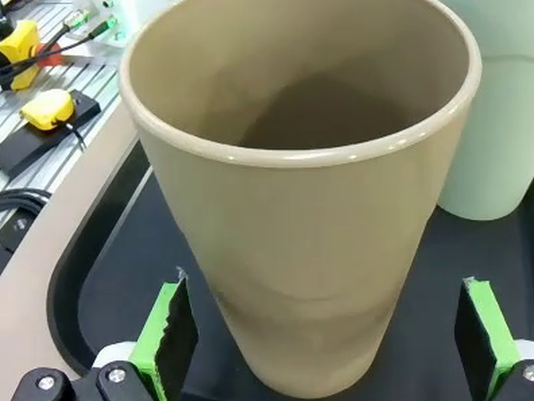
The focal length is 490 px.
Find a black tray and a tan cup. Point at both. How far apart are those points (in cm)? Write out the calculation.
Black tray: at (533, 249), depth ≈ 25.1 cm
Tan cup: at (304, 182), depth ≈ 8.7 cm
Offset in the image plane ≈ 13.3 cm
Depth offset = 25.1 - 8.7 = 16.4 cm
Straight-line distance = √(offset in the image plane² + depth offset²) = √(13.3² + 16.4²) = 21.1 cm
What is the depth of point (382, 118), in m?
0.163
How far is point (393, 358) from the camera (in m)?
0.214
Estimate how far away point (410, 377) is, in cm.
20.6
